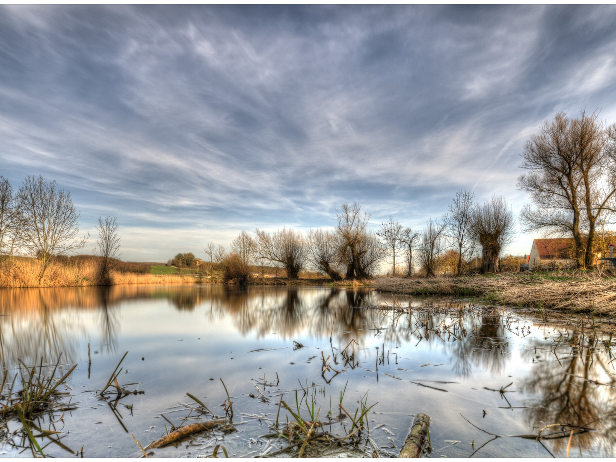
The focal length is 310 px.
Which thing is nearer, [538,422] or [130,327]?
[538,422]

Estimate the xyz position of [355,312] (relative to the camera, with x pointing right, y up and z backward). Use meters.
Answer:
(1.26, -2.29, -8.90)

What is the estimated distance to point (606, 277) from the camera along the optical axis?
9.40 metres

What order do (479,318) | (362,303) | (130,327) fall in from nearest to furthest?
1. (130,327)
2. (479,318)
3. (362,303)

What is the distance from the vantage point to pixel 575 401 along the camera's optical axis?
2644 millimetres

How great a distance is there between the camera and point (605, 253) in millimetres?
19509

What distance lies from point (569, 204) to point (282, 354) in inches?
850

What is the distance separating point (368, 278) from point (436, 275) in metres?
5.70

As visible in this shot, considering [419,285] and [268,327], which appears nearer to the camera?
[268,327]

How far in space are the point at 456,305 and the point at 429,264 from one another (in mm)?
15851

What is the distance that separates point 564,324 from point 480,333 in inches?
73.0

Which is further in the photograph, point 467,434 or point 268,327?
point 268,327

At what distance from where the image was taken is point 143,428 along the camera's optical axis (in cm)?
201

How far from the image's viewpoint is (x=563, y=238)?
20218 mm

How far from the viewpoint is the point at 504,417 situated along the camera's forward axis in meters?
2.37

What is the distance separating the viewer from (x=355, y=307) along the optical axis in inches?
405

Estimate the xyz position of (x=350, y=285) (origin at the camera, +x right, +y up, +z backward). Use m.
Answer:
(3.16, -4.25, -24.71)

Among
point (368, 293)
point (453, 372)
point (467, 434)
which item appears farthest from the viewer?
point (368, 293)

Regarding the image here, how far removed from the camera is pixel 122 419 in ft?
7.00

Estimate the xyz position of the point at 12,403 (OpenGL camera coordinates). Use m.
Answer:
(-2.24, -1.31, -2.18)

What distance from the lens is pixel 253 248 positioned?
29228 mm

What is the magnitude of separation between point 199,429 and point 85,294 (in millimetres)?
16061

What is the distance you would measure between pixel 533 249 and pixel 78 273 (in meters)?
62.5
